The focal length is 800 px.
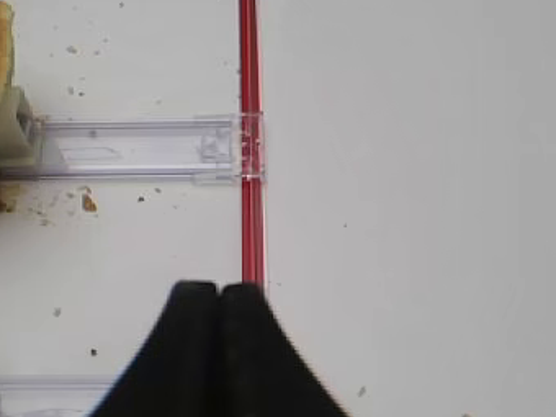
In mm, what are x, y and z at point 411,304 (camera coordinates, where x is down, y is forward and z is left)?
(41, 353, -56)

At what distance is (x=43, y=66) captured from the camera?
1.360 ft

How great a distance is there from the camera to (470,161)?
0.393m

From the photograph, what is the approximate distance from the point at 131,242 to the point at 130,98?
8.2 cm

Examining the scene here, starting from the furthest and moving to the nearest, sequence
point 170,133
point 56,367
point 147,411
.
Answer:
point 170,133 > point 56,367 > point 147,411

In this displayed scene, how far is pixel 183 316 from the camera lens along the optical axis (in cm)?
10.4

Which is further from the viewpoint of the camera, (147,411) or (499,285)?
(499,285)

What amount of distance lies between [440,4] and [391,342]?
0.668 ft

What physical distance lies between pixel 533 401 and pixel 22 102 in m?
0.249

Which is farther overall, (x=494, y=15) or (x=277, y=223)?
(x=494, y=15)

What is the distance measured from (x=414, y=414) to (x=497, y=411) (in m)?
0.033

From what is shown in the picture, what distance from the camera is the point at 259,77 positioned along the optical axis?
16.36 inches

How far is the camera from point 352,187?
0.382m

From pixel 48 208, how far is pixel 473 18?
0.820 ft

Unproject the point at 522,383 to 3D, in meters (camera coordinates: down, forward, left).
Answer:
(0.069, 0.340, -0.097)

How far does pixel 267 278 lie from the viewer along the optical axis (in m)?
0.331

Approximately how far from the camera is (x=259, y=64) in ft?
1.378

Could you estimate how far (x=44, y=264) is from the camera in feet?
1.174

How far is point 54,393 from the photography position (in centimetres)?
33.1

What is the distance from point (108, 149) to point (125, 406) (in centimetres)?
31.7

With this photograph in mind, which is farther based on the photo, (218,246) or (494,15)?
(494,15)

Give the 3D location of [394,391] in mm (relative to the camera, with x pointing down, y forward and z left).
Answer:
(72, 334, -46)

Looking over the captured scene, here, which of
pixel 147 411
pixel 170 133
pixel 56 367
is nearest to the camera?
pixel 147 411
